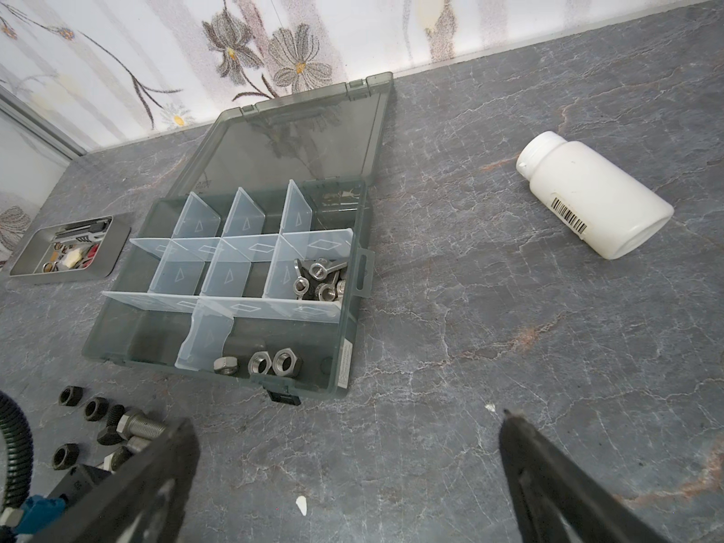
[INFO] the organizer box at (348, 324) separation from fingertips (m): 0.162
[INFO] end-effector offset to the white bottle (m; use signs: + is right and down and forward): (0.183, -0.027, 0.162)
